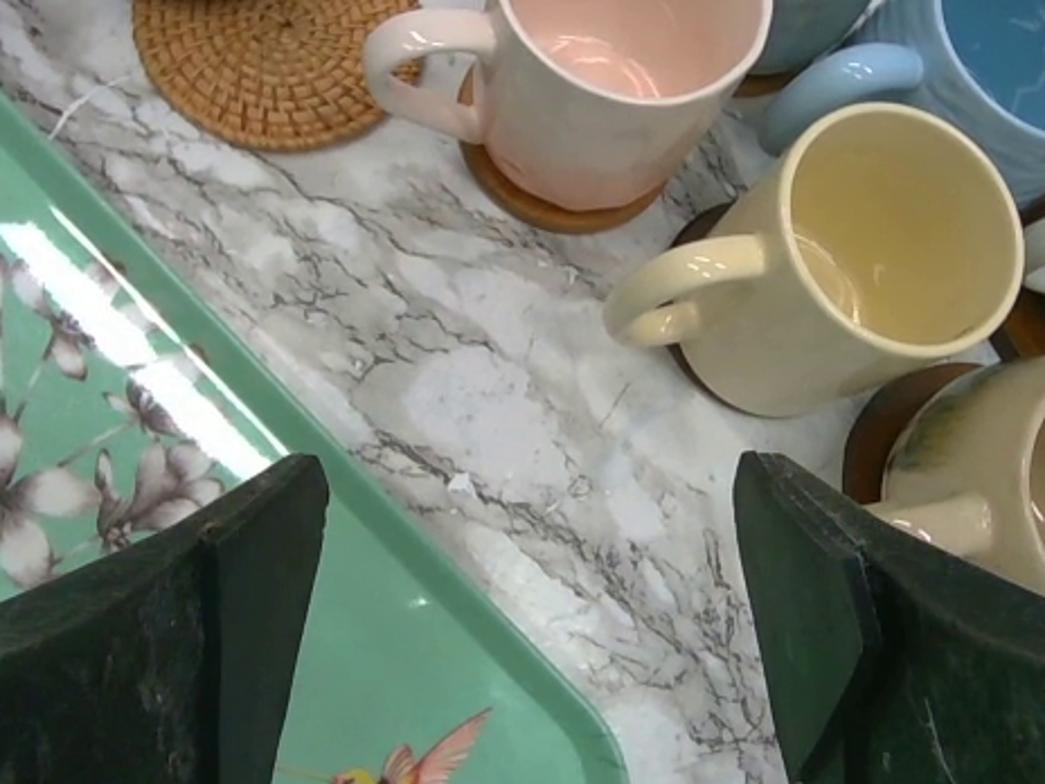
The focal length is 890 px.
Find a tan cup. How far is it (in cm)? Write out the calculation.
Position in the image: (868, 260)
Opposite edges: (710, 387), (988, 158)
Size in pixels = √((988 - 710)² + (387 - 158)²) = 360 px
Actual size ≈ 12.0 cm
Distance = focal length × actual size / size in pixels = 890 × 12.0 / 360 = 29.7 cm
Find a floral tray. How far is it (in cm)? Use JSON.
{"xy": [52, 402], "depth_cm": 28.8}
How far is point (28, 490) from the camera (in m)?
0.280
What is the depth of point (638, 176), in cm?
31.0
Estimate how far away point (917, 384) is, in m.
0.356
